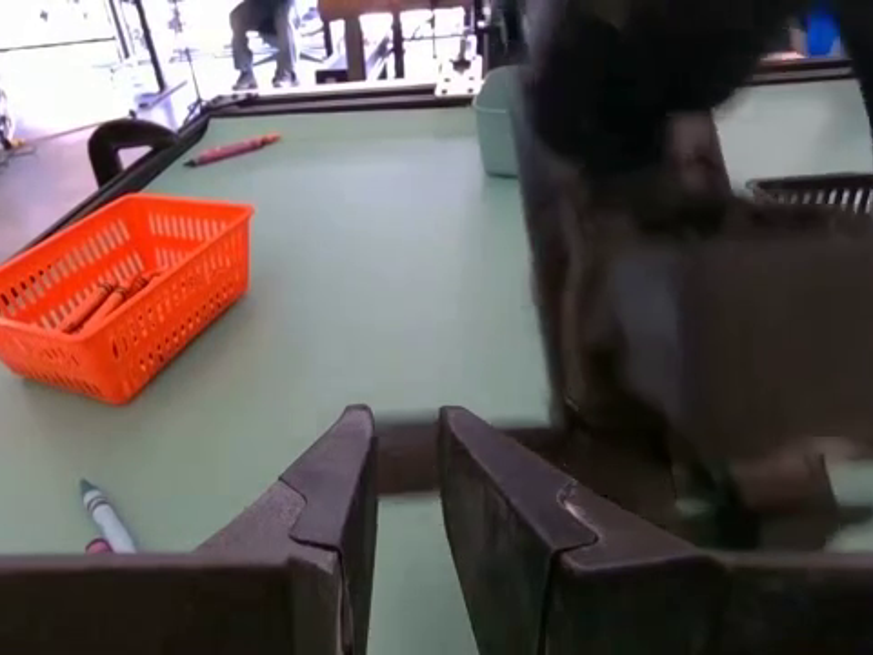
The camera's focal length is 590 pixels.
The gripper's remaining advance to be level with the orange bin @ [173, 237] is 339 millimetres.
To center on the black basket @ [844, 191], the arm must translate right.
Relative to the end effector, the orange bin falls on the left.
